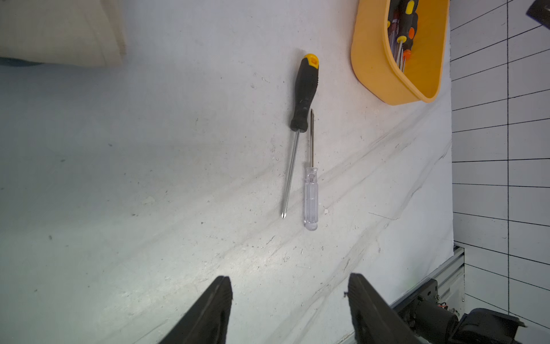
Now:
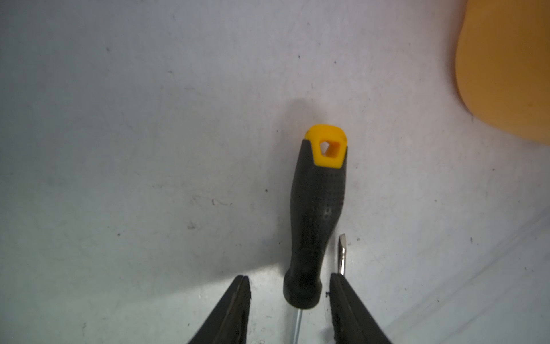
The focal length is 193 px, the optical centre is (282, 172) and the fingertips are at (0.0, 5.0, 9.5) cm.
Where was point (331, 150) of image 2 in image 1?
[313, 64]
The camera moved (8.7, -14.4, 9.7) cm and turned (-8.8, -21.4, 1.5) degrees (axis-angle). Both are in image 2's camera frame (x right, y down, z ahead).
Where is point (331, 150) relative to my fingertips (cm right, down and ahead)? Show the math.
In image 1: (313, 64)
Lens distortion: small, but non-square pixels can throw off triangulation
Depth by eye ≈ 8.2 cm
Right of the camera = (x - centre x) · depth / focal length = (331 - 282) · 8.2 / 193 = 2.1 cm
Down from the camera = (y - centre y) · depth / focal length = (150 - 172) · 8.2 / 193 = -0.9 cm
Offset = (right, down, depth) - fingertips = (2.1, -0.9, 8.2) - (0.0, 5.0, 9.5) = (2.1, -5.9, -1.3) cm
Would the fingertips close on that exact spot? no
